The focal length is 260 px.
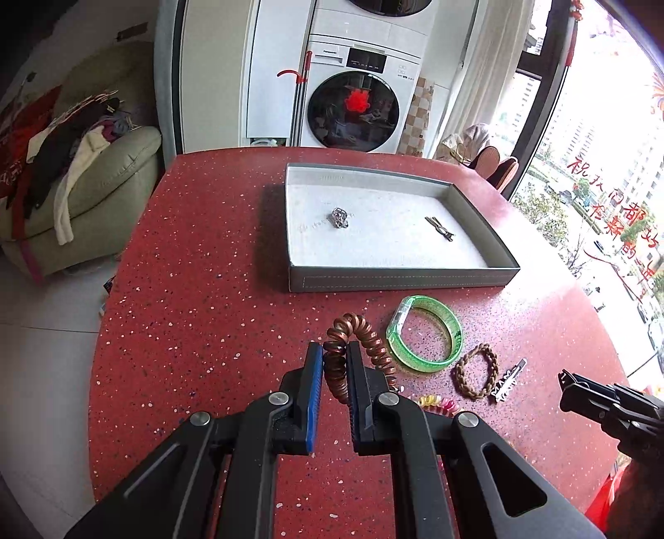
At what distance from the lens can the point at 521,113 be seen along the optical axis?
914mm

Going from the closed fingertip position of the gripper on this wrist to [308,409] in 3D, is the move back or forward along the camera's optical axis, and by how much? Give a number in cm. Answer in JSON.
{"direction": "back", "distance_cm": 5.7}

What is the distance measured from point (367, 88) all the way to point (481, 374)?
1.341 m

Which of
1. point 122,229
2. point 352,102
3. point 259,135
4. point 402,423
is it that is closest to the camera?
point 402,423

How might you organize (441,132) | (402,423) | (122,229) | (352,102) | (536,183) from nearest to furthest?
(402,423) → (122,229) → (352,102) → (441,132) → (536,183)

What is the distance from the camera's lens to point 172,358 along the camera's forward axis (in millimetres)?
171

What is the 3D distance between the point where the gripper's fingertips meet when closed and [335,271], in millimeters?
96

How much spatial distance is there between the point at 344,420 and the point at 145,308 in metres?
0.202

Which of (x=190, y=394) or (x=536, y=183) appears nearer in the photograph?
(x=190, y=394)

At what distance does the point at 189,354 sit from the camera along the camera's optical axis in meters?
0.177

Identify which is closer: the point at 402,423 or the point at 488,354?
the point at 402,423

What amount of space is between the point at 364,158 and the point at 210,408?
19.71 inches

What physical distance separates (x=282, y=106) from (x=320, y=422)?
4.473 ft

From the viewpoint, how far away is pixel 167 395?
0.151 m

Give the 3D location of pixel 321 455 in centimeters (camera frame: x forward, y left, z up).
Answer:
(14.6, 0.9, -11.7)

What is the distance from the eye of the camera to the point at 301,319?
0.216m

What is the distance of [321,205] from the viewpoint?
327mm

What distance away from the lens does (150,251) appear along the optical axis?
23.8cm

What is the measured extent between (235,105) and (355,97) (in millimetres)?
613

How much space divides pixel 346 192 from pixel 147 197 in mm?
858

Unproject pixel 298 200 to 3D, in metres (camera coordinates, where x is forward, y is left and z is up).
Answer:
(0.328, 0.049, 0.112)

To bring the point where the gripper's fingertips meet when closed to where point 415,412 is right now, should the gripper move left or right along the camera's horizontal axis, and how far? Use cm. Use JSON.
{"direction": "right", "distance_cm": 2.4}

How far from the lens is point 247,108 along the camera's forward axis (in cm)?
102.1

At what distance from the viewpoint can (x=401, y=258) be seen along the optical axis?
0.929 feet

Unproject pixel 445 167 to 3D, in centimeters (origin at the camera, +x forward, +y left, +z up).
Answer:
(55.2, -27.7, 29.0)

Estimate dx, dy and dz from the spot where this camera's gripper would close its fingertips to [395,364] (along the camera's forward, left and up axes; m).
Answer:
(0.071, -0.051, -0.033)

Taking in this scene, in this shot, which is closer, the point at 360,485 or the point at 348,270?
the point at 360,485
